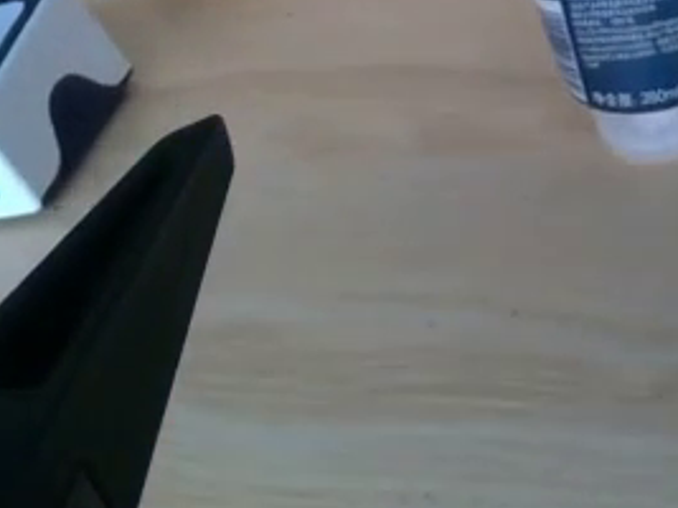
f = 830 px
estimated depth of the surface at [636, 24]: 22.2 centimetres.
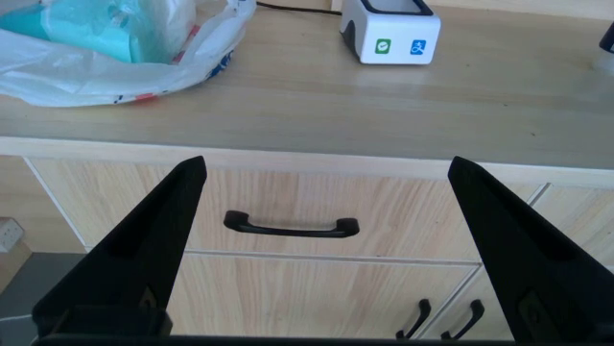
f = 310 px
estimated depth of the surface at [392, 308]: 44.0 centimetres.
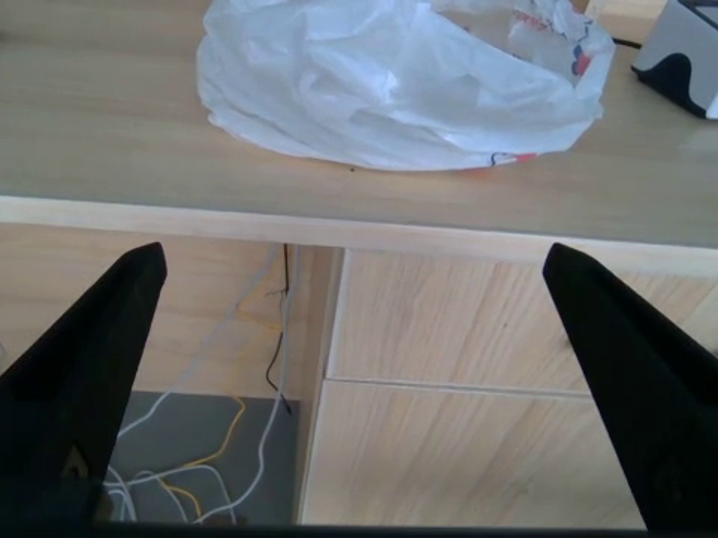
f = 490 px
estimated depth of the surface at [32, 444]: 6.5 centimetres.
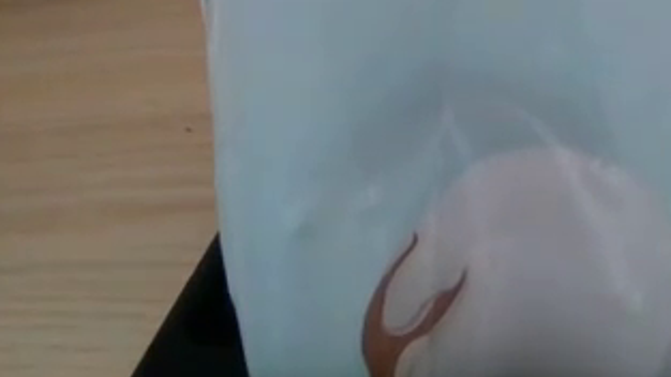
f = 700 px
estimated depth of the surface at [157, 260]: 23.2 centimetres.
